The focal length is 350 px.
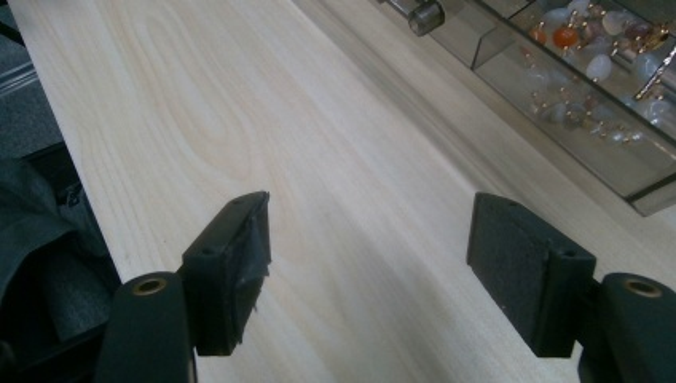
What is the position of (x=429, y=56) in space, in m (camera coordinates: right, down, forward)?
(0.048, -0.070, 0.180)

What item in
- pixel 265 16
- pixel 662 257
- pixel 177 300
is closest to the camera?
pixel 177 300

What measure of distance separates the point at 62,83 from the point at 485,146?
21.7 cm

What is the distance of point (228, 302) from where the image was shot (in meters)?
0.07

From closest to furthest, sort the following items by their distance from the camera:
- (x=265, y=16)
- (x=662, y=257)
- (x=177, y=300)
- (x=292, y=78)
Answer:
(x=177, y=300), (x=662, y=257), (x=292, y=78), (x=265, y=16)

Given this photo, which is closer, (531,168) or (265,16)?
(531,168)

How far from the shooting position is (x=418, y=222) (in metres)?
0.14

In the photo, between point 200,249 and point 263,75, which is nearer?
point 200,249

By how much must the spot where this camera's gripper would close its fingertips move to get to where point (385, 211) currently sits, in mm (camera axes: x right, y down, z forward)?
(11, 2, 33)

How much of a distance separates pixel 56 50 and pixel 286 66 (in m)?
0.13

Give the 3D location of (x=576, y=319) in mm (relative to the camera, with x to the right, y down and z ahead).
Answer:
(47, 26, 68)

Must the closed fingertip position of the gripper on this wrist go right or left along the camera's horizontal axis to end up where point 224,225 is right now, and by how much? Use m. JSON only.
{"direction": "left", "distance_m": 0.034}

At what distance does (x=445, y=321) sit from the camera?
0.13 meters

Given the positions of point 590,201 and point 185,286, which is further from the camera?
point 590,201

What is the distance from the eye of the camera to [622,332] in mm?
54

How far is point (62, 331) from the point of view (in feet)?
0.69

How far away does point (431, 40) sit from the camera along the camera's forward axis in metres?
0.18

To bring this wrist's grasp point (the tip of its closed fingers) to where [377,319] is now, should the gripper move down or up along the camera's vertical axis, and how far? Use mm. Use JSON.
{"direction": "down", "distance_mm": 41}

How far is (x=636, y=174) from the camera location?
10.5cm

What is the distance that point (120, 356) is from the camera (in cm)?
4.9

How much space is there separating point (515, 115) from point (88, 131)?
20.6 centimetres

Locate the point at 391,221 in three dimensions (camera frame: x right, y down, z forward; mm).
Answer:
(22, 12, 143)

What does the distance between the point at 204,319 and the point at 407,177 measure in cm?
10.5

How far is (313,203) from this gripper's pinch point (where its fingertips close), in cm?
4.0

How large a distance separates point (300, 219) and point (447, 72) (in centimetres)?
10.5

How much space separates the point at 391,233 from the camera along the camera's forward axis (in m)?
0.14

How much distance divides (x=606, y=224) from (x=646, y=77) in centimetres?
5.7
